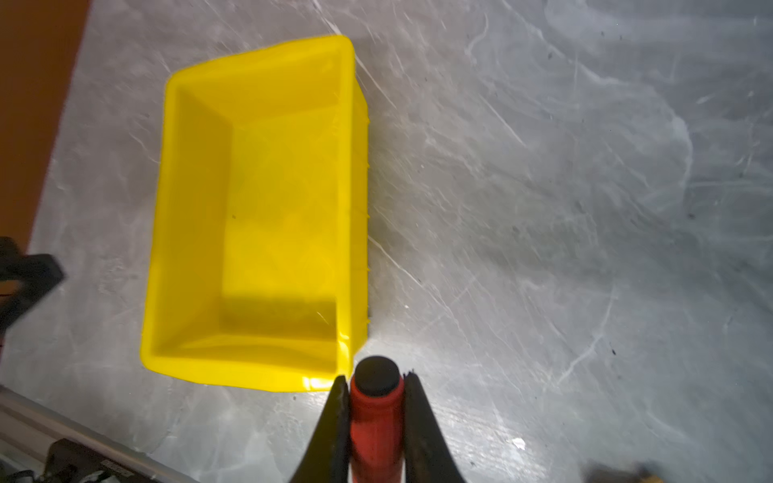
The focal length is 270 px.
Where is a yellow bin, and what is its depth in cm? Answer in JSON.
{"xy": [251, 58], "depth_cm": 22.6}
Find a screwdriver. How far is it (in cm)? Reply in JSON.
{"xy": [377, 422], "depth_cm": 7.0}
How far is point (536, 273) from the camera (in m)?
0.222
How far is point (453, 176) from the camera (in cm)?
24.8
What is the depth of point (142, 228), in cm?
33.5
